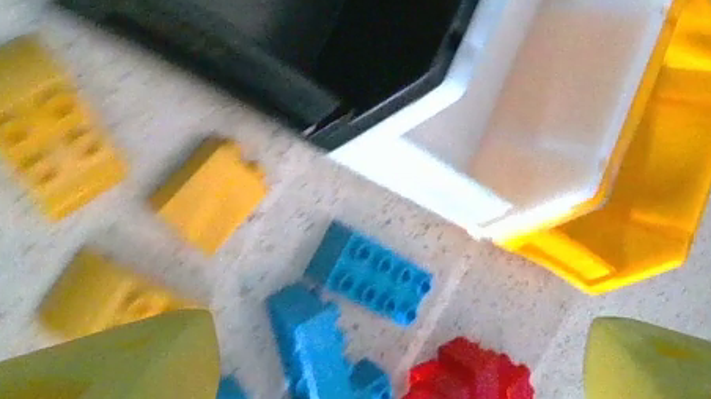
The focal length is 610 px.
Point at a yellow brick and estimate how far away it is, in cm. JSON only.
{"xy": [19, 98], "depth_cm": 19.9}
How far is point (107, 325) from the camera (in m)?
0.227
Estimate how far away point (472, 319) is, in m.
0.383
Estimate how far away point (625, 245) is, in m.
0.399
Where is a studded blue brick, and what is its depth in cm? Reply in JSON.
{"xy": [351, 264], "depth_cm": 29.3}
